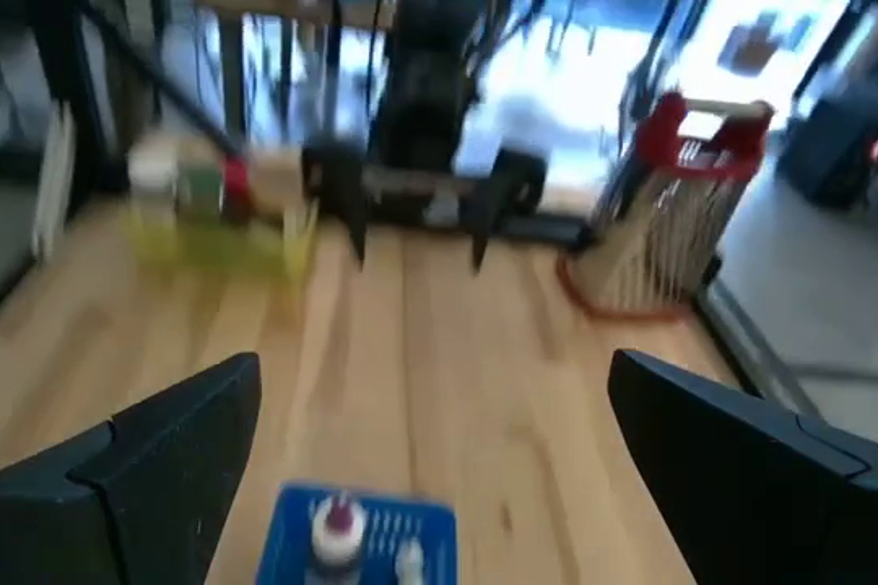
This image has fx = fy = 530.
Prompt: Report fingertip-to-red-tipped white-capped bottle near (339, 522) range.
Response: 19.8 cm

Prompt: Moving forward 9 cm along where it's aimed, does the hand stay short of the blue basket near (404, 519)? Return a boolean.
Response: true

Prompt: by how far is the blue basket above or below the gripper axis in the wrist cam image
Response: 20.2 cm down

